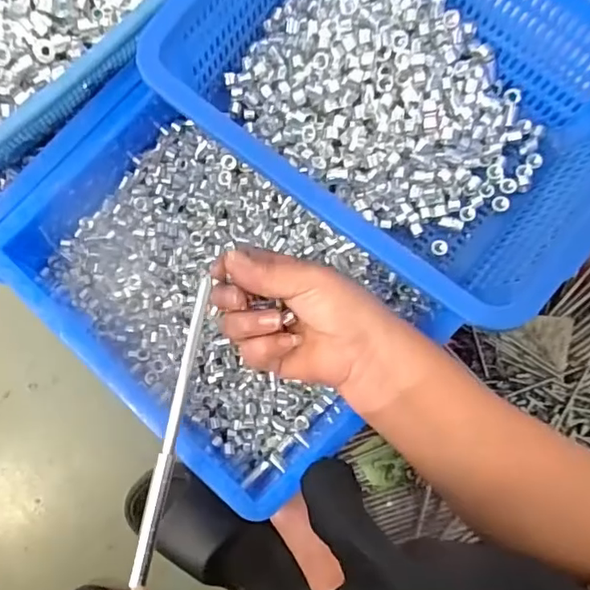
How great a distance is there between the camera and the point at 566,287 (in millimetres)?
644

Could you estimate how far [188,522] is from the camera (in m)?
0.582

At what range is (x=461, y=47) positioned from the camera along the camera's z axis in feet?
1.542

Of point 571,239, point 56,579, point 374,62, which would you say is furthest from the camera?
point 56,579

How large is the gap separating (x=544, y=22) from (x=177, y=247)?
0.316m

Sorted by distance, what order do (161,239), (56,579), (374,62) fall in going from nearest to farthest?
(374,62), (161,239), (56,579)

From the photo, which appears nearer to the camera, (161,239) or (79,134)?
(79,134)

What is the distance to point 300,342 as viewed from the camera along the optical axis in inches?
15.23

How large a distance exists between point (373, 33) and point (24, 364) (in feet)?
1.810

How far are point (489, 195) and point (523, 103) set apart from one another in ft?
0.253

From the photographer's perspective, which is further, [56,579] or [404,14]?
[56,579]

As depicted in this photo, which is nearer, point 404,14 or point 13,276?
point 13,276

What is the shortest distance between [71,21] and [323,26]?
0.203 meters

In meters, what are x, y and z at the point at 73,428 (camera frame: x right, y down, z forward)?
(-0.293, 0.175, 0.685)

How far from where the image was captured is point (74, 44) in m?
0.472

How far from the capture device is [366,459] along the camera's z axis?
1.951ft

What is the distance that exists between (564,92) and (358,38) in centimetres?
16.1

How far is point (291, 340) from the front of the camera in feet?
1.263

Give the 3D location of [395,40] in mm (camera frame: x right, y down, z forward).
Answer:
(65, -178, 449)

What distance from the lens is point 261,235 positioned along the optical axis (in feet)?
1.648

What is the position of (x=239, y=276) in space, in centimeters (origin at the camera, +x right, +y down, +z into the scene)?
(-3.9, -0.9, 36.3)

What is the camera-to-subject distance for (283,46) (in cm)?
46.0

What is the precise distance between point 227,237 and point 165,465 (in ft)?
0.760
